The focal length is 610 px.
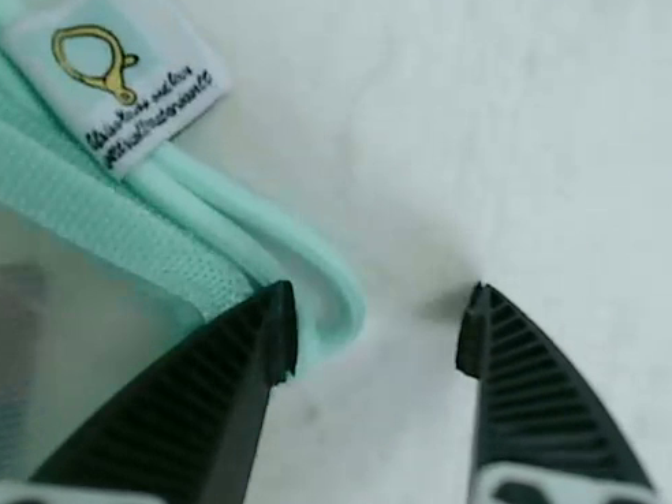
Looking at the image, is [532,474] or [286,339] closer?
[532,474]

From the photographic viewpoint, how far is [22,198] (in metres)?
0.13

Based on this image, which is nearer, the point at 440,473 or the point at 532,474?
the point at 532,474

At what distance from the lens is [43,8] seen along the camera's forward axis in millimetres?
127

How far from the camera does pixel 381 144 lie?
140 millimetres

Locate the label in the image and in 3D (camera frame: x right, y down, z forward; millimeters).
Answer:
(112, 66), at (-46, -39, 127)

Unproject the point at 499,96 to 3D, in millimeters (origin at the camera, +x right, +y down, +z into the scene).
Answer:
(37, -35, 138)

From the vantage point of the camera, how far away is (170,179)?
13.6 centimetres

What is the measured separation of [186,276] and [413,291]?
53mm

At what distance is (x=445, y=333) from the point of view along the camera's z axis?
5.97 inches

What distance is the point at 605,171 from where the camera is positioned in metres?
0.14

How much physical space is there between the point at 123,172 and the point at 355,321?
6.2cm

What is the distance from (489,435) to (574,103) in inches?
3.23

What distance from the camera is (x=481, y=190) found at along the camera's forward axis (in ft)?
0.47

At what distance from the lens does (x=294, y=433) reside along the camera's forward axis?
159 millimetres

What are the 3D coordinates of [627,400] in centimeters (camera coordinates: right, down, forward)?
(7.3, 3.7, 15.6)

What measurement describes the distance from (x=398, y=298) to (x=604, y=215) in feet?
0.17

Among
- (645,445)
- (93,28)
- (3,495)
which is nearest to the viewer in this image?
(3,495)
